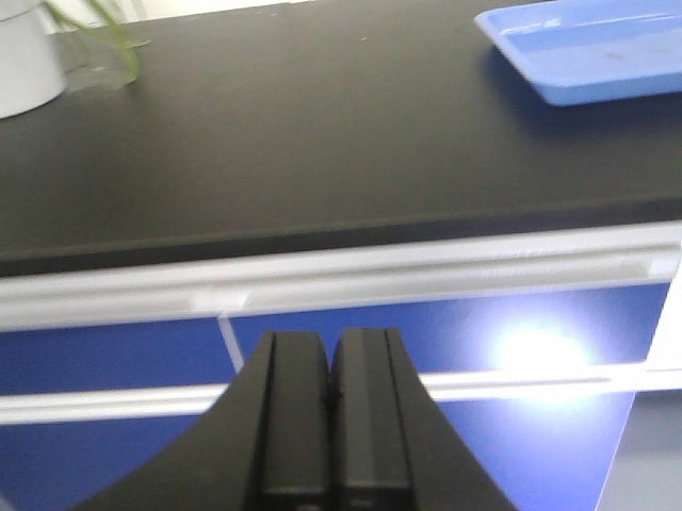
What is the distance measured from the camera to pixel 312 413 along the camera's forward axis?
9.2 centimetres

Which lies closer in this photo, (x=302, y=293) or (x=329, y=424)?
(x=329, y=424)

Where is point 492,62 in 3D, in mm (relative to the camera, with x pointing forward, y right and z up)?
(594, 182, 191)

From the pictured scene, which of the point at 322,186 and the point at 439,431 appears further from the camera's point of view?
the point at 322,186

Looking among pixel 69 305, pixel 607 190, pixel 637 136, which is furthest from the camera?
pixel 69 305

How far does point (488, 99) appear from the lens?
1.691ft

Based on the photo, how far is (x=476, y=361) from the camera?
49.9 centimetres

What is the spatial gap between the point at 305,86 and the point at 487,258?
0.32m

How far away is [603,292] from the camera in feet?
1.44

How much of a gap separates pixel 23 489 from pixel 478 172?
2.293 ft

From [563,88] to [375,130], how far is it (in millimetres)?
166

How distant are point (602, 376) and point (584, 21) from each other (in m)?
0.42

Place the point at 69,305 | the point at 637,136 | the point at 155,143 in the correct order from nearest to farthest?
the point at 637,136, the point at 69,305, the point at 155,143

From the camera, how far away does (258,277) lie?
1.447 feet

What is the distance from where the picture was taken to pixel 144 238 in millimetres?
405

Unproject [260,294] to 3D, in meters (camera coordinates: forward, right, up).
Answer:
(0.454, -0.060, -0.054)

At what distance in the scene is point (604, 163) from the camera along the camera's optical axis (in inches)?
15.65

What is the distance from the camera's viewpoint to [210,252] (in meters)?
0.41

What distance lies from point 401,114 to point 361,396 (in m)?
0.45

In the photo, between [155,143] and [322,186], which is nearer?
[322,186]

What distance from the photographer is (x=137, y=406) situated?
561 millimetres

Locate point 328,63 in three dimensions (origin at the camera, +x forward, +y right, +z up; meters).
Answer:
(0.672, -0.002, 0.216)

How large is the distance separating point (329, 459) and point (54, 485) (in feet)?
2.48
